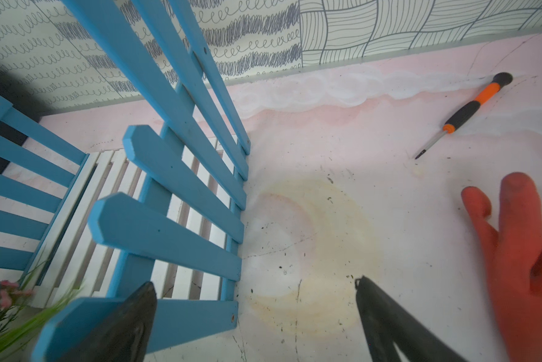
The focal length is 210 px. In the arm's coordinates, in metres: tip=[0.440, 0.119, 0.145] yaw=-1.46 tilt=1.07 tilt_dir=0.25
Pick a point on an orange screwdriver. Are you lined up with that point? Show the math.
Orange screwdriver: at (469, 111)
Where the gripper would land if it went straight down: (285, 308)
Gap right in the picture ≈ 0.218 m
Gap up in the picture ≈ 0.171 m
Picture right, in the arm's axes = (cos(yaw), sin(yaw)) = (cos(-1.46), sin(-1.46)) = (0.111, -0.994)
Picture up, in the arm's axes = (-sin(yaw), cos(yaw)) = (0.994, 0.111)
Move = gap right · picture right + gap up · picture up = 0.218 · (0.111, -0.994) + 0.171 · (0.994, 0.111) = (0.194, -0.198) m
New position = tip + move = (0.440, 0.119) + (0.194, -0.198) = (0.634, -0.079) m
Length of the move = √(0.194² + (-0.198)²) = 0.277 m
Lined up (within 0.02 m)? 0.277 ≥ 0.02, so no
